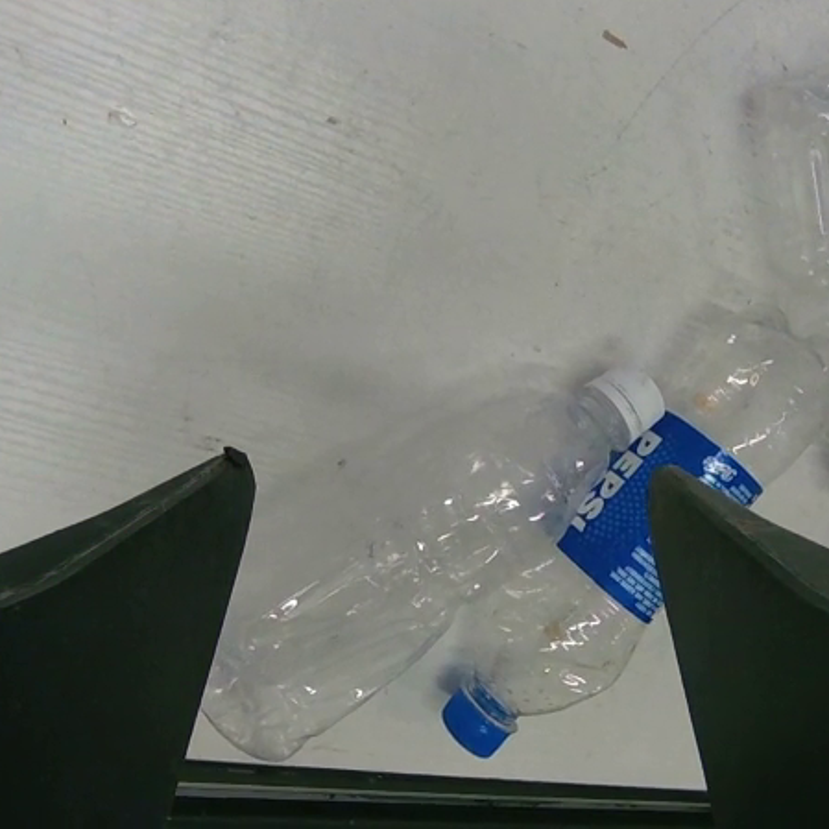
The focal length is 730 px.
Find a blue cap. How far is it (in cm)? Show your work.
Position in the image: (477, 719)
Opposite edges: (452, 695), (501, 743)
Apparent size = sqrt((501 - 452)**2 + (743 - 695)**2) = 69 px
Physical size ~ 2.9 cm
Depth = focal length * physical size / apparent size = 730 * 2.9 / 69 = 30.7 cm
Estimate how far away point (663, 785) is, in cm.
41.2
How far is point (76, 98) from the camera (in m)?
0.237
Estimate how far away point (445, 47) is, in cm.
27.5
